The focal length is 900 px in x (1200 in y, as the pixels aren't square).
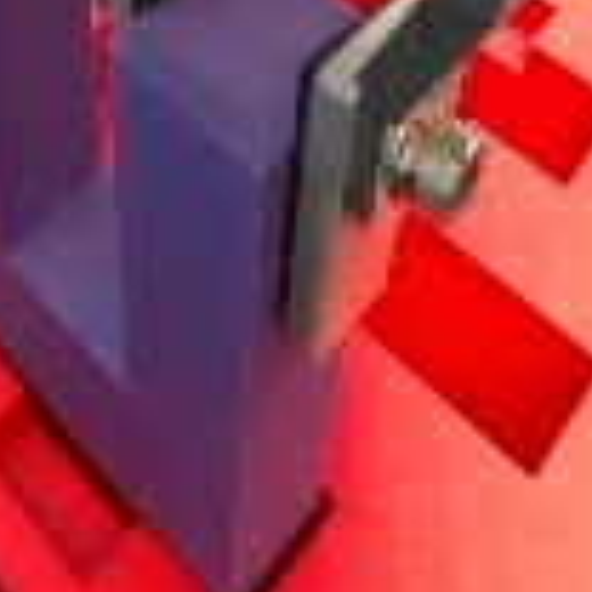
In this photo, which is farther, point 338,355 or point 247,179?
point 338,355

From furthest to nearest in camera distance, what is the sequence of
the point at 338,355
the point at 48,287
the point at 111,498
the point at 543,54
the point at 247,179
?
the point at 543,54, the point at 111,498, the point at 48,287, the point at 338,355, the point at 247,179

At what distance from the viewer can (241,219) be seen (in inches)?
4.97

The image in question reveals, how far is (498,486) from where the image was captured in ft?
0.694

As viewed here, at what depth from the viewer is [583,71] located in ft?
0.932

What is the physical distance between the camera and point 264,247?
129mm

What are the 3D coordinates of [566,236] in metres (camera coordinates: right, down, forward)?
(0.072, -0.011, 0.251)

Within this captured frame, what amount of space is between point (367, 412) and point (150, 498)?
0.188ft

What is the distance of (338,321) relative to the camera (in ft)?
0.453

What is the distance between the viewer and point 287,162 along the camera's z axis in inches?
4.89

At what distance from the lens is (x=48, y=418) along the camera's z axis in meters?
0.223

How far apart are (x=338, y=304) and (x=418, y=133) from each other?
26mm

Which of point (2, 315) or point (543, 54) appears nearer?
point (2, 315)

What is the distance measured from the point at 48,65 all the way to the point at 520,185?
0.137m

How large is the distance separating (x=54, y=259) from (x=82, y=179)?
0.058ft

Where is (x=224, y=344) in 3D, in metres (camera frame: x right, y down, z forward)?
(-0.012, 0.006, 0.145)

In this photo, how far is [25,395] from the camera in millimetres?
216

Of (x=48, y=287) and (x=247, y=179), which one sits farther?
(x=48, y=287)

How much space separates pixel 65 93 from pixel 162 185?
6.4cm

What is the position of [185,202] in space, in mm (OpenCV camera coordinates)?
(-17, -10, 134)

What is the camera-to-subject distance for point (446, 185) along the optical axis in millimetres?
116

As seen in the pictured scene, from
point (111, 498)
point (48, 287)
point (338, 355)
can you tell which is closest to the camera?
point (338, 355)

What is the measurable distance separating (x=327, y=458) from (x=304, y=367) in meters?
0.036
